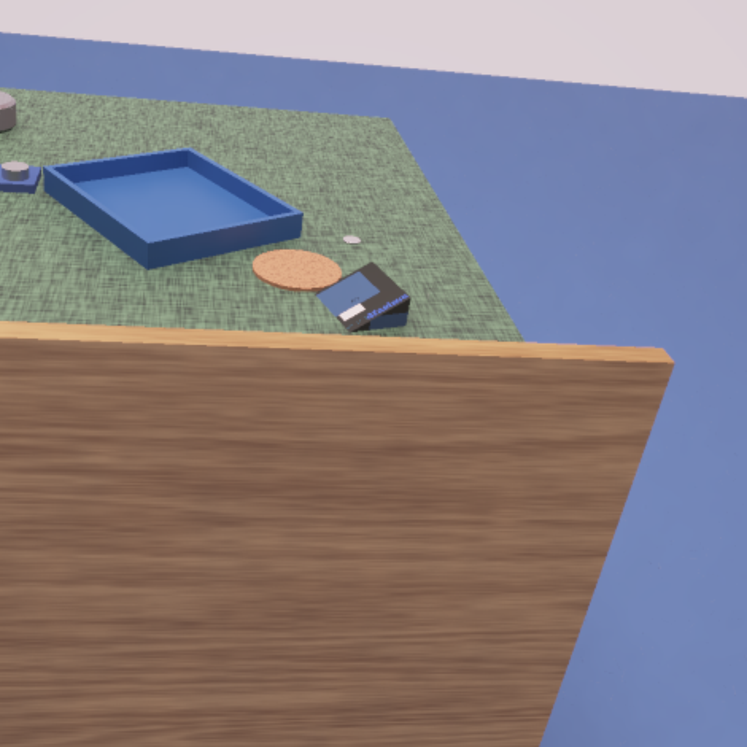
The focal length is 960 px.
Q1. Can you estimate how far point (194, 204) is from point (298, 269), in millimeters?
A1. 177 mm

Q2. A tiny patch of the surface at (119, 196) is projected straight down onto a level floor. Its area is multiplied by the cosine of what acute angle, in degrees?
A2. 0°

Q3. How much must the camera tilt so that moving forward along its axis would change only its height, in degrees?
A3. 60°

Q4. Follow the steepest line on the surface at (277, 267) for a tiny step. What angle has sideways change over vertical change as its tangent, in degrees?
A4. 90°

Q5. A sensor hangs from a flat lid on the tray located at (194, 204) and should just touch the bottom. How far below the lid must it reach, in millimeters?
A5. 21 mm

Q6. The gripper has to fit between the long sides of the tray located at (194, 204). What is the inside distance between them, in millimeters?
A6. 172 mm

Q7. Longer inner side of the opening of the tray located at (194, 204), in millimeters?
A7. 206 mm

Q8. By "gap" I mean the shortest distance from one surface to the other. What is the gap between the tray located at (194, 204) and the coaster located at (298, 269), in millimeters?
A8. 22 mm

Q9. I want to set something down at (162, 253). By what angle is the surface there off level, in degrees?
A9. 90°

